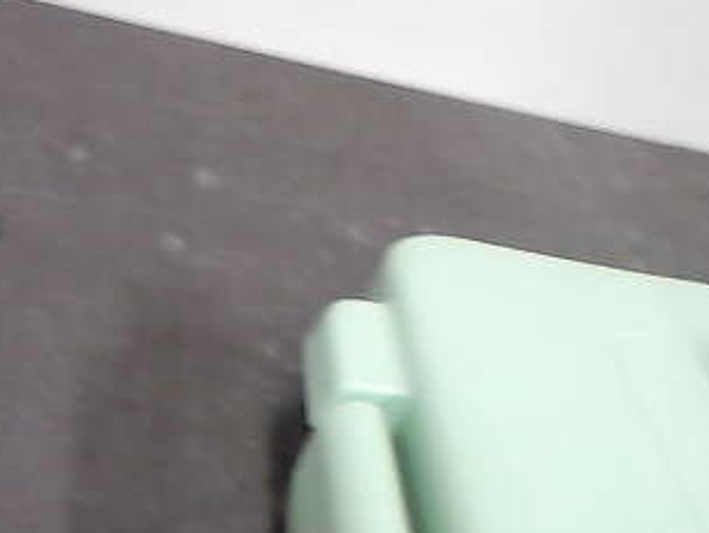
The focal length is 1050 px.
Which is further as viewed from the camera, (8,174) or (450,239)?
(8,174)

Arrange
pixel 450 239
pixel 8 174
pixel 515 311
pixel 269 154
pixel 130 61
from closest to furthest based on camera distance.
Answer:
pixel 515 311, pixel 450 239, pixel 8 174, pixel 269 154, pixel 130 61

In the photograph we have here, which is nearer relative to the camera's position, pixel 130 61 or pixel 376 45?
pixel 130 61

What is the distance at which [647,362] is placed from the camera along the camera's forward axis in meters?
0.340

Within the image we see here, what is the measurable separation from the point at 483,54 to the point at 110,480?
0.486 m

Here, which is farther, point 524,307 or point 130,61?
point 130,61

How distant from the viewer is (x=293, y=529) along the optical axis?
319 millimetres

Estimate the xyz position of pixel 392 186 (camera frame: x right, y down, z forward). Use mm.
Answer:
(22, -45, 604)

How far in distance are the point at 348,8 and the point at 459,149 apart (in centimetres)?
12.4

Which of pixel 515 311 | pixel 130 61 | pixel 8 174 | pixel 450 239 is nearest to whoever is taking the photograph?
pixel 515 311

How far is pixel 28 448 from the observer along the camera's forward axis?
353mm

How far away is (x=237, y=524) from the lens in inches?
13.73

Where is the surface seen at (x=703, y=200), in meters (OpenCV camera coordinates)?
(0.241, -0.045, 0.727)

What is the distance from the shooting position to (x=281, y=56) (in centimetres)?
72.6

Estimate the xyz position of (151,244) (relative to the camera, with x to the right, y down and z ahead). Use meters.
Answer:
(-0.091, -0.010, 0.480)

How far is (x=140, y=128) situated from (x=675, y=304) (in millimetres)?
313

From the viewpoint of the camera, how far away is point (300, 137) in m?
0.624

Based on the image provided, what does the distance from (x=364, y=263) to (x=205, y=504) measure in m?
0.196

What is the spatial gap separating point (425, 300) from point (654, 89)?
51.0 cm

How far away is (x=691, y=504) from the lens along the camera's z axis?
0.921ft

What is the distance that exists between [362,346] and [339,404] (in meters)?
0.024

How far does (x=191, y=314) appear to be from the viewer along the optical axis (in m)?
0.445

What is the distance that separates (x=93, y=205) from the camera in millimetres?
495
